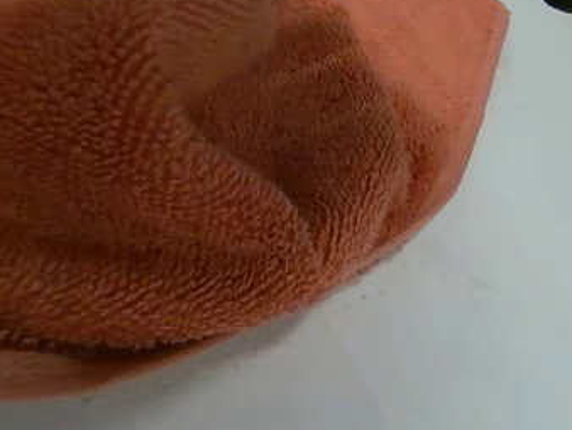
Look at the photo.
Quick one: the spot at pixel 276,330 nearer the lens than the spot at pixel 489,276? Yes.
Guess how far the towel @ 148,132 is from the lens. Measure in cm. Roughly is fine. ~14 centimeters.
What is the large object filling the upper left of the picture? It is an orange terry cloth towel.
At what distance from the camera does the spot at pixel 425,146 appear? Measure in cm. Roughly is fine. ~22 centimeters.
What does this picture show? The picture shows a close-up of a folded or bunched orange towel on a plain white surface.
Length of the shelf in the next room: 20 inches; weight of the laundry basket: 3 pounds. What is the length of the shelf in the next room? The shelf in the next room is 20 inches long.
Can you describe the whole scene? A reddish-orange towel with a looped, fuzzy texture lies in soft folds across the upper left, with a smoother band along its edge at the right. The surface under it is plain and whitish, with a few small specks near the towel's edge. A small dark shape is just visible in the top right corner.
